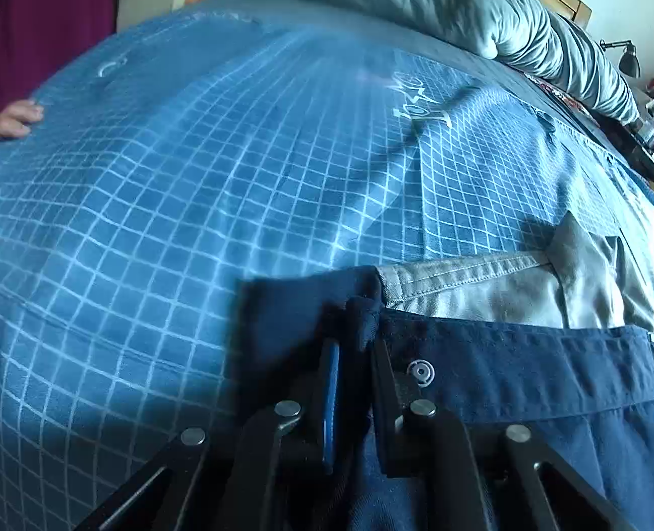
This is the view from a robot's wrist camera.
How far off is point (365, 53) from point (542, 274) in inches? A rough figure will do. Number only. 15
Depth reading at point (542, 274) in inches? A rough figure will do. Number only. 7
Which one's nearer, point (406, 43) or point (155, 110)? point (155, 110)
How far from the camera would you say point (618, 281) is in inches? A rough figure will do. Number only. 8
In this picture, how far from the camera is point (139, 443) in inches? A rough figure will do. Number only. 3
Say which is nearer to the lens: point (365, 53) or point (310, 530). point (310, 530)
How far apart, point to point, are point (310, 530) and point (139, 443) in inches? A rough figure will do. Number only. 3
